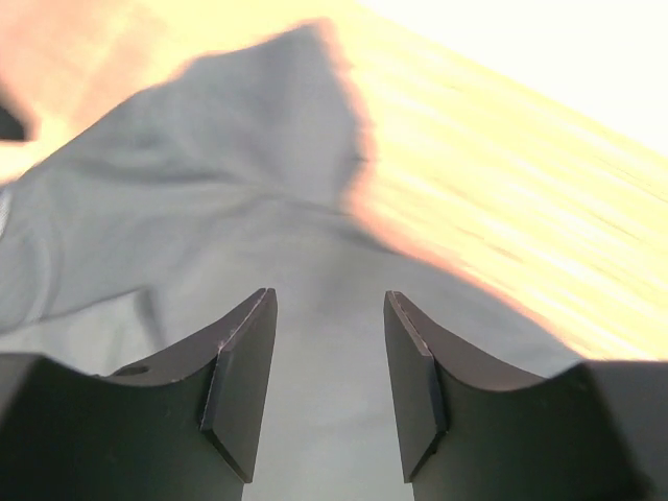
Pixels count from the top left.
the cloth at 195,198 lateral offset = left 10 cm
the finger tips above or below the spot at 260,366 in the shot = above
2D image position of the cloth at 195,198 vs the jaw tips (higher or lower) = higher
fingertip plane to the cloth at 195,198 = 14 cm
